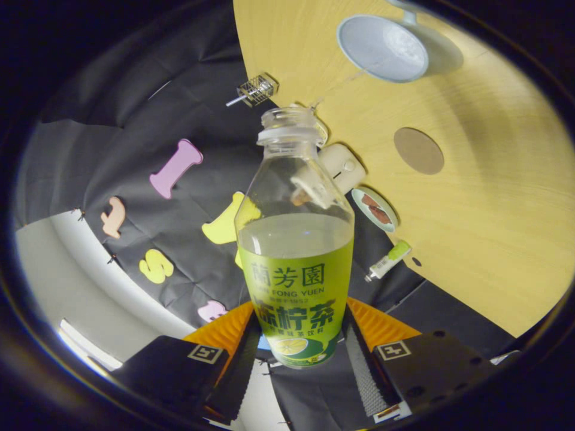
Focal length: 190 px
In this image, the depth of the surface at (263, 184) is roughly 8.7 cm.
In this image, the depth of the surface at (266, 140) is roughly 8.9 cm.
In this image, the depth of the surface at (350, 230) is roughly 8.8 cm.
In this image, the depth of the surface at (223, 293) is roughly 88.4 cm.
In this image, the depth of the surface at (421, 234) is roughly 56.1 cm.
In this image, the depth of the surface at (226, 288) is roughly 87.8 cm.
